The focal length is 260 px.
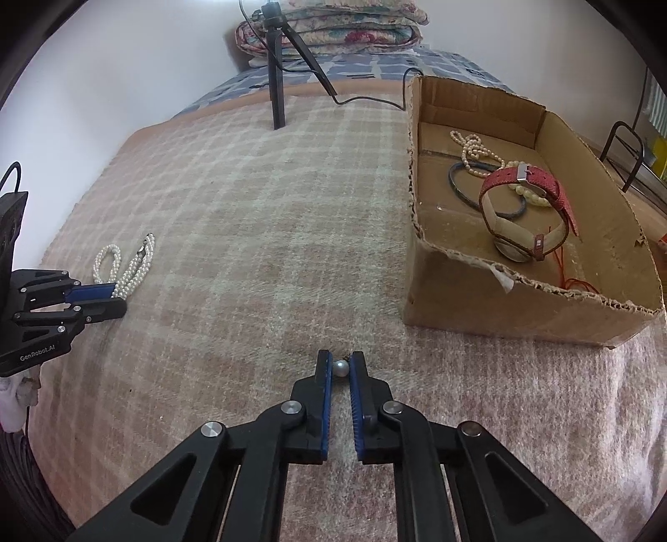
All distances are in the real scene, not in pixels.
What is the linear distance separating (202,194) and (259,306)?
15.4cm

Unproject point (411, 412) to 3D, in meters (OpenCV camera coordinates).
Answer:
(0.026, 0.042, 0.078)

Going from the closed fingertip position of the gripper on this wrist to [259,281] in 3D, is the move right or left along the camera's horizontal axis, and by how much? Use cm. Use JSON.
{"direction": "left", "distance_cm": 4.9}

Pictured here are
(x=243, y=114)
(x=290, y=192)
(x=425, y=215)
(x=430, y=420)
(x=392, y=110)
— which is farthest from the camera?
(x=243, y=114)

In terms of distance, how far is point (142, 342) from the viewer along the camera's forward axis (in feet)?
0.47

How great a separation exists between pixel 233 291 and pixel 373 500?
0.14 m

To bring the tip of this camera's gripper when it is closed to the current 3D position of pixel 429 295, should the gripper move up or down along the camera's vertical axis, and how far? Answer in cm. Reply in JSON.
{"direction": "up", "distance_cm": 3.4}

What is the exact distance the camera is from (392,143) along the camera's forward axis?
224mm

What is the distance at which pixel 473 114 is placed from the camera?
208mm

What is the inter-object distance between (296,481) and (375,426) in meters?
0.06

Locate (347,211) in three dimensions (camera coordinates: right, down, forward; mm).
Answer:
(9, -56, 177)

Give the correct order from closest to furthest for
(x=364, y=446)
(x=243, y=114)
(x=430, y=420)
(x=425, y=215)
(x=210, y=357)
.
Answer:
(x=364, y=446) < (x=430, y=420) < (x=210, y=357) < (x=425, y=215) < (x=243, y=114)

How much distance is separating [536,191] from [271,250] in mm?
222

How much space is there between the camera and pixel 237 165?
0.23 m

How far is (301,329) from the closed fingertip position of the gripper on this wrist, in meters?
0.03

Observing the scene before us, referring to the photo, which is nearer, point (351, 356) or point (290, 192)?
point (351, 356)

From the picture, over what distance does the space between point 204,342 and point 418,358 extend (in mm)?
122

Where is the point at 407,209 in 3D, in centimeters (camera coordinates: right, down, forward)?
(5.1, -5.7, 17.1)

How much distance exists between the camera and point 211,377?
5.06 inches

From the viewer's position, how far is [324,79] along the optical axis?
0.983ft

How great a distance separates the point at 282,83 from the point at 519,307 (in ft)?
1.19

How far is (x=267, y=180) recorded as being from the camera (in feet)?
0.69

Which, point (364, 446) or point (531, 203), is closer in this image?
point (364, 446)

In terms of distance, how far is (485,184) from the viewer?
0.12 m

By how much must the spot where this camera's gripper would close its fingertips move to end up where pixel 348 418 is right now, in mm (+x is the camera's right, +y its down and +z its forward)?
(5, 25, -17)

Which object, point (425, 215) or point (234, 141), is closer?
point (425, 215)

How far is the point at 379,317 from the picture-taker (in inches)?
5.33
